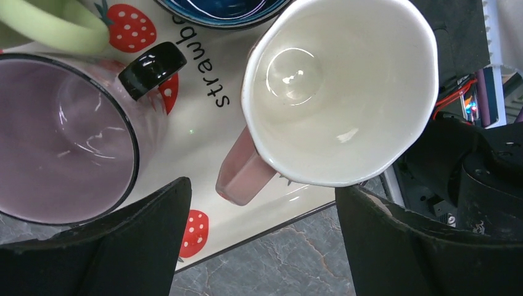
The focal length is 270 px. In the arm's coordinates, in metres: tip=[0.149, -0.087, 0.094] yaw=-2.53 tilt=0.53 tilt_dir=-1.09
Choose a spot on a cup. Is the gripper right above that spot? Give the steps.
Cup: pixel (84, 114)
Going straight down, the gripper lands at: (255, 135)
Gap right in the picture ~ -0.134 m
Gap up in the picture ~ 0.023 m
Picture right, in the arm's axes = (cos(yaw), sin(yaw)) = (cos(-2.53), sin(-2.53)) = (-0.819, -0.574)
Picture up, in the arm's axes = (-sin(yaw), cos(yaw)) = (0.574, -0.819)
Move = gap right * picture right + gap up * picture up = -0.134 * (-0.819, -0.574) + 0.023 * (0.574, -0.819) = (0.123, 0.058) m
Goal = tip + move = (0.149, -0.087) + (0.123, 0.058) = (0.272, -0.029) m
Distance to move = sqrt(0.123**2 + 0.058**2) = 0.136 m
Lined up (within 0.02 m)? 0.136 >= 0.02, so no
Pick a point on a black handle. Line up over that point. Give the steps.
Black handle: pixel (160, 61)
Going straight down, the gripper lands at: (255, 135)
Gap right in the picture ~ -0.051 m
Gap up in the picture ~ 0.064 m
Picture right, in the arm's axes = (cos(yaw), sin(yaw)) = (cos(-2.53), sin(-2.53)) = (-0.819, -0.574)
Picture up, in the arm's axes = (-sin(yaw), cos(yaw)) = (0.574, -0.819)
Move = gap right * picture right + gap up * picture up = -0.051 * (-0.819, -0.574) + 0.064 * (0.574, -0.819) = (0.079, -0.023) m
Goal = tip + move = (0.149, -0.087) + (0.079, -0.023) = (0.228, -0.110) m
Distance to move = sqrt(0.079**2 + (-0.023)**2) = 0.082 m
Lined up before the move (within 0.02 m)? 0.082 >= 0.02, so no
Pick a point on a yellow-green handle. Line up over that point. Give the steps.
Yellow-green handle: pixel (57, 23)
Going straight down, the gripper lands at: (255, 135)
Gap right in the picture ~ -0.088 m
Gap up in the picture ~ 0.081 m
Picture right, in the arm's axes = (cos(yaw), sin(yaw)) = (cos(-2.53), sin(-2.53)) = (-0.819, -0.574)
Picture up, in the arm's axes = (-sin(yaw), cos(yaw)) = (0.574, -0.819)
Move = gap right * picture right + gap up * picture up = -0.088 * (-0.819, -0.574) + 0.081 * (0.574, -0.819) = (0.119, -0.016) m
Goal = tip + move = (0.149, -0.087) + (0.119, -0.016) = (0.268, -0.103) m
Distance to move = sqrt(0.119**2 + (-0.016)**2) = 0.120 m
Lined up before the move (within 0.02 m)? 0.120 >= 0.02, so no
